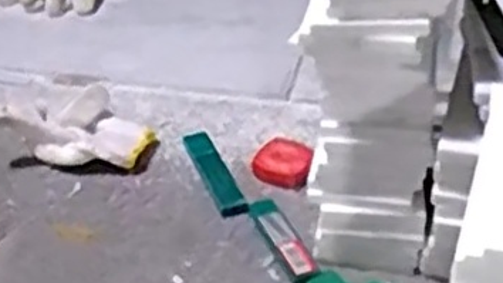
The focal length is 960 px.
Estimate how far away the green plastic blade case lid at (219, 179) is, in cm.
84.6
